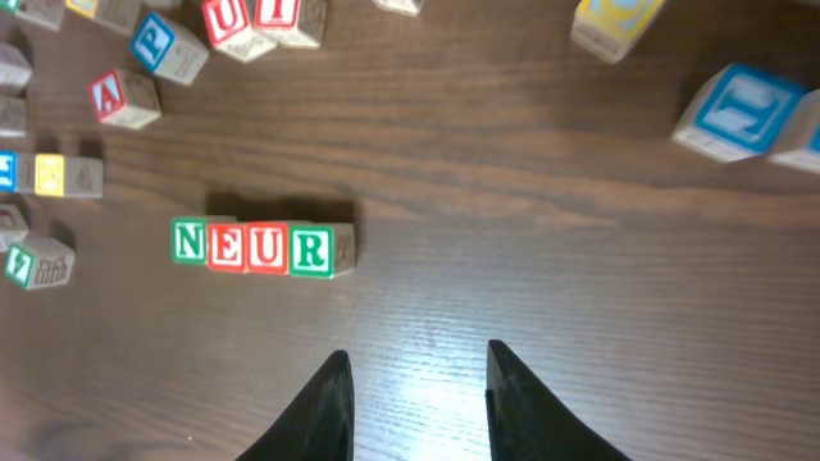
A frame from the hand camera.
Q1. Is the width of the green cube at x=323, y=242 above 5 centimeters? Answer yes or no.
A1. No

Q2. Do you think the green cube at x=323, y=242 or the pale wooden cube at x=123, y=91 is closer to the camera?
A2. Looks like the green cube.

